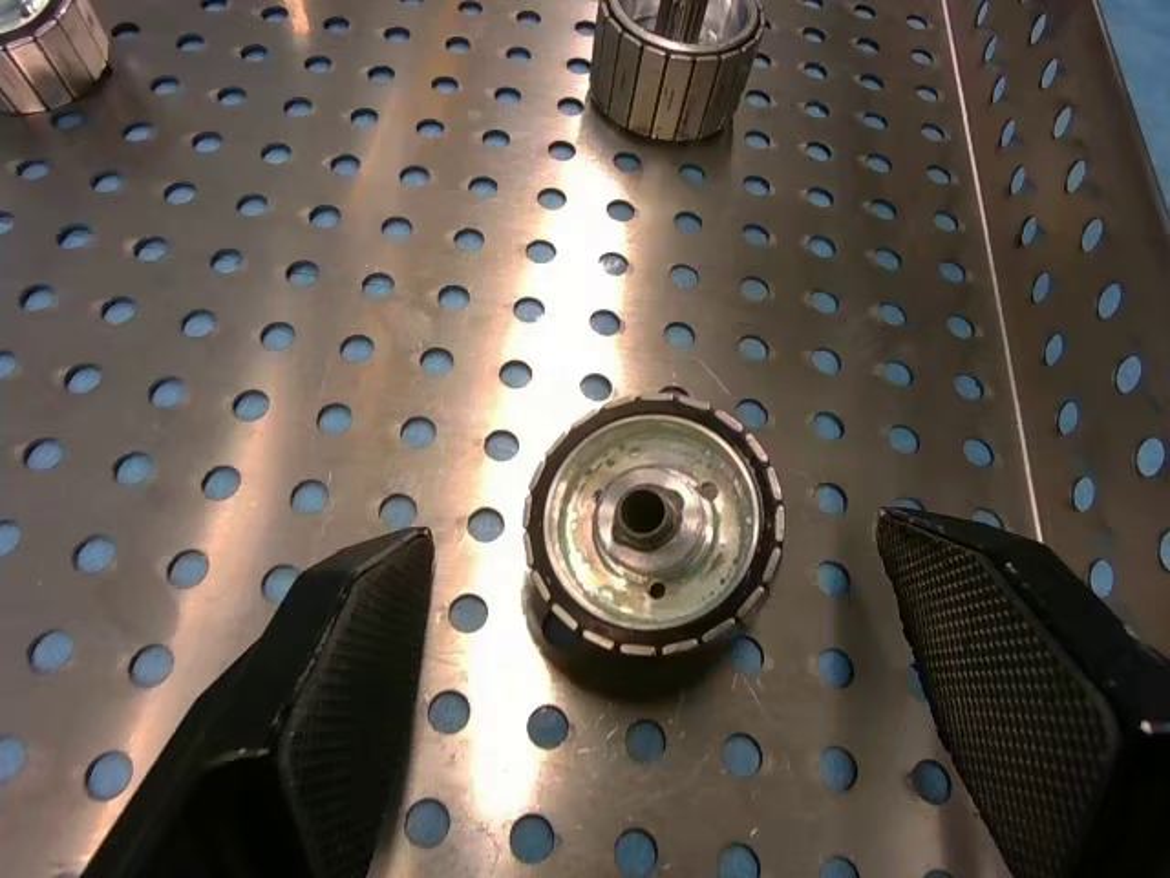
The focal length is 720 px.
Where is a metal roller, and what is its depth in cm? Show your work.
Pixel: (671, 59)
Opposite edges: (593, 70), (748, 70)
Apparent size = 748 − 593 = 155 px
Physical size ≈ 3.5 cm
Depth = focal length × physical size ÷ apparent size = 720 × 3.5 ÷ 155 = 16.3 cm
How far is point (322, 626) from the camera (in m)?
0.071
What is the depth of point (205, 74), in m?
0.164
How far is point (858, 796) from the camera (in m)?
0.108
